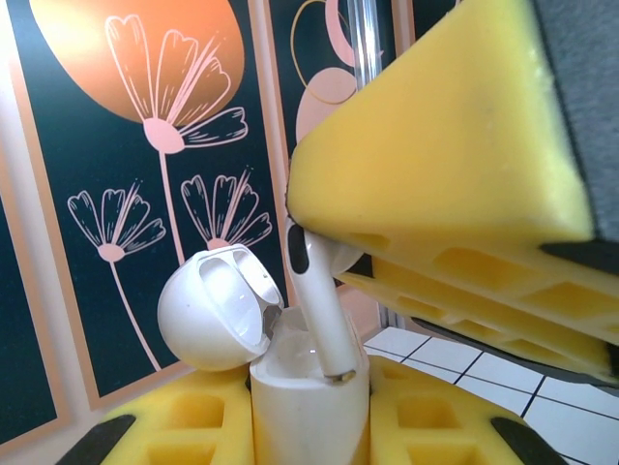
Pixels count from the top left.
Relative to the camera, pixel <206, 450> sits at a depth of 5.6 centimetres.
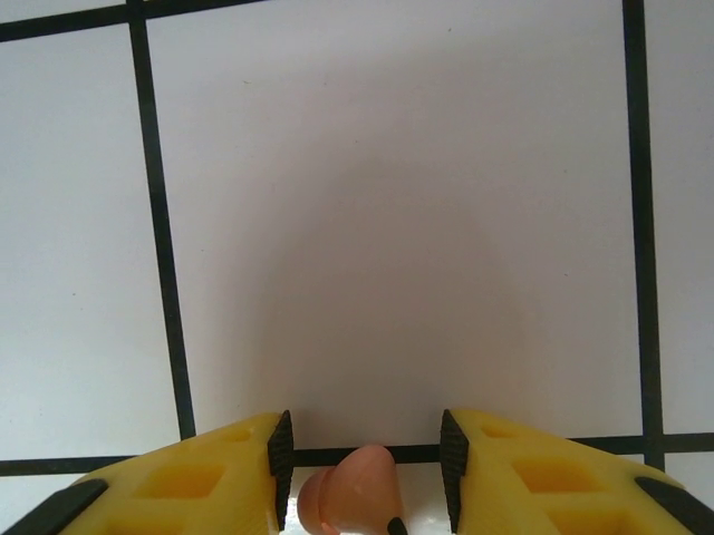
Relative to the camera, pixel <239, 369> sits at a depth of 9.8 centimetres.
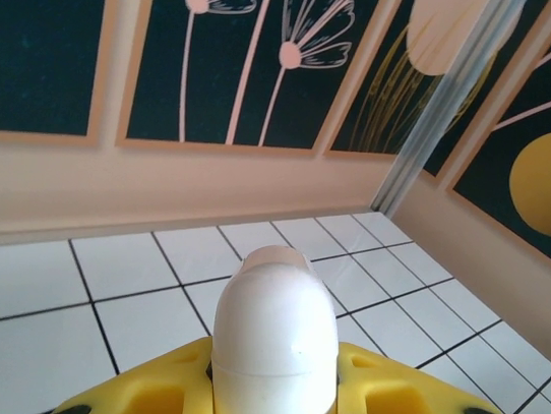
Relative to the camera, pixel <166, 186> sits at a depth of 54.3 centimetres.
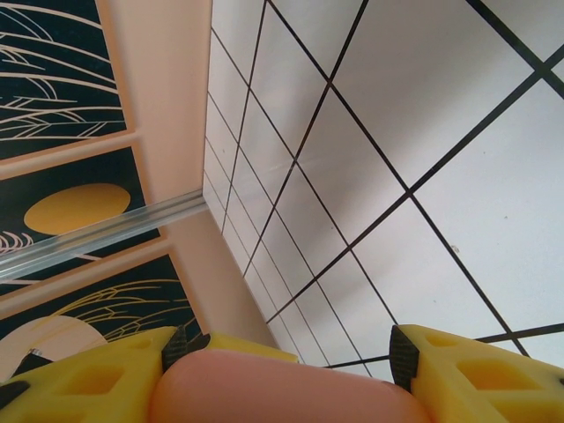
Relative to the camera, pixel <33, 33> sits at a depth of 35.5 centimetres.
